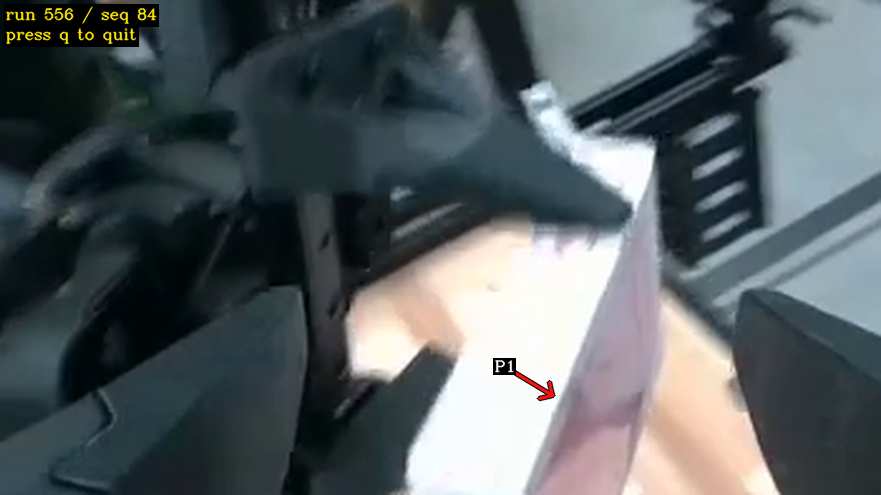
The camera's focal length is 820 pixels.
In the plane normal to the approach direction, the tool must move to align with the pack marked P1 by 0.5 centimeters right and 2.1 centimeters down.
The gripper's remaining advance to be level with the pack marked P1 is 1.5 centimeters.
